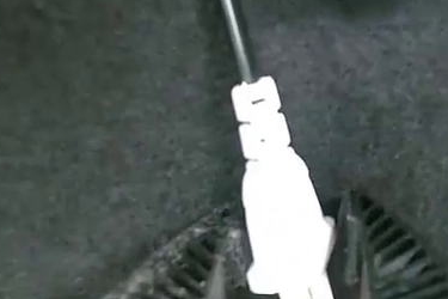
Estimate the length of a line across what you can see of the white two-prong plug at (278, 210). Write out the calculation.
Real size ≈ 1.6 cm
Edges: (245, 213), (320, 207)
Size in the image = √((320 − 245)² + (213 − 207)²) = 75 px
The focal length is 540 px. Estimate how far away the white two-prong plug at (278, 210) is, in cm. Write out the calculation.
Distance = focal length × real size / size in the image = 540 × 1.6 / 75 = 11.5 cm
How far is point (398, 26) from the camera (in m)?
0.112
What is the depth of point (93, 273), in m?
0.115
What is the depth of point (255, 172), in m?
0.112
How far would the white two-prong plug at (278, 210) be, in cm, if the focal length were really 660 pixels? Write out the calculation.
Distance = focal length × real size / size in the image = 660 × 1.6 / 75 = 14.1 cm
